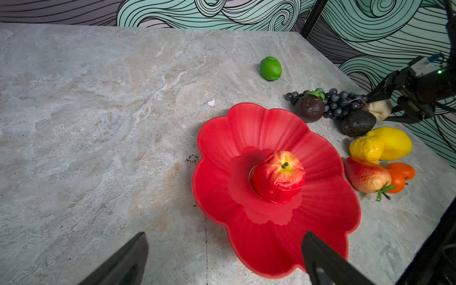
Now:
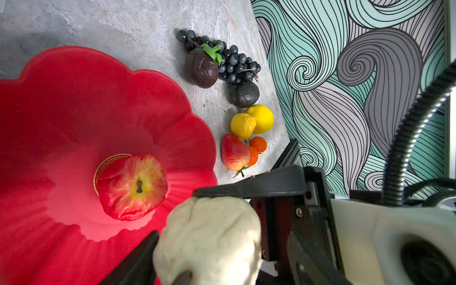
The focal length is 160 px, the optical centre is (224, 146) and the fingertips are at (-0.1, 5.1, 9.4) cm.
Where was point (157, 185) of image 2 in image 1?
[296, 167]
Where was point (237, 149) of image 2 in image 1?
[367, 165]
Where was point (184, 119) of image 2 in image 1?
[305, 137]
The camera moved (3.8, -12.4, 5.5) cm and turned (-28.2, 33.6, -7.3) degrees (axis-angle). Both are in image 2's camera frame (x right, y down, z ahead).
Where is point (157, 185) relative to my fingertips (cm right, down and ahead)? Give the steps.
Match in image 1: (296, 167)
Lens distortion: small
Corrected for the turn = (296, 167) rotated by (28.2, -33.6, 7.3) degrees = (199, 88)
Shift in y = 88 - 185 = -97 px
Pixels from centre = 88 - 146 = -58 px
Depth = (focal length * move down - pixels from centre * move ahead) / shift = (160 * (-12.4) - (-58) * 5.5) / (-97) = (-1984 - (-319)) / (-97) = -1665 / (-97) = 17.2 cm
Right of the camera: about -7.2 cm
Down from the camera: about 3.9 cm
Offset = (right, down, depth) - fingertips = (-7.2, 3.9, 17.2) - (-0.1, 5.1, 9.4) = (-7.1, -1.2, 7.8) cm
If I closed now, would that point be between the fingertips? no
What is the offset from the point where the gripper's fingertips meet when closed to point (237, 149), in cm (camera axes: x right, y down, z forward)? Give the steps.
Match in image 1: (367, 165)
Lens distortion: small
Corrected for the turn = (367, 165) rotated by (28.2, -33.6, 7.3) degrees = (251, 96)
Shift in y = 96 - 149 = -53 px
Pixels from centre = 96 - 146 = -50 px
Depth = (focal length * move down - pixels from centre * move ahead) / shift = (160 * (-12.4) - (-50) * 5.5) / (-53) = (-1984 - (-275)) / (-53) = -1709 / (-53) = 32.2 cm
Right of the camera = (x - centre x) * depth / focal length = (237 - 224) * 32.2 / 160 = 2.6 cm
Down from the camera = (y - centre y) * depth / focal length = (149 - 146) * 32.2 / 160 = 0.6 cm
Offset = (right, down, depth) - fingertips = (2.6, 0.6, 32.2) - (-0.1, 5.1, 9.4) = (2.7, -4.5, 22.8) cm
If I closed now, would that point be between the fingertips? no
